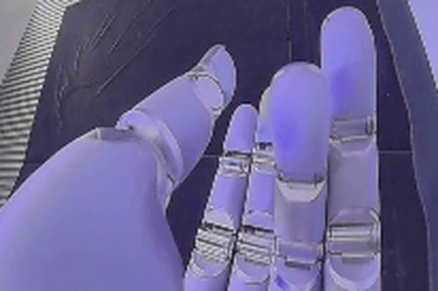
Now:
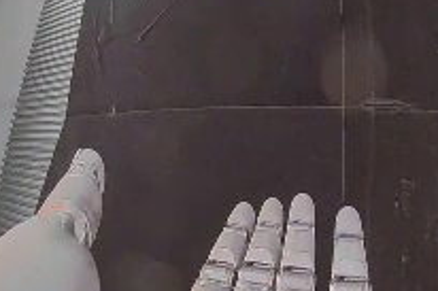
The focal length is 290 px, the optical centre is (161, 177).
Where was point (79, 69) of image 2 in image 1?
[40, 118]
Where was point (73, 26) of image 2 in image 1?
[37, 79]
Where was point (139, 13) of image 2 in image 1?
[100, 68]
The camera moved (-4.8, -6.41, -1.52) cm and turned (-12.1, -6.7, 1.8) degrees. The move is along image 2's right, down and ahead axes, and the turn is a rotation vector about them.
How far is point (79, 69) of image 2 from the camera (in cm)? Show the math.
In image 1: (40, 118)
Lens distortion: too large to triangulate
Depth by eye ≈ 120.2 cm
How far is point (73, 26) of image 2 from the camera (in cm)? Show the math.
In image 1: (37, 79)
Lens distortion: too large to triangulate
Depth by eye ≈ 129.6 cm
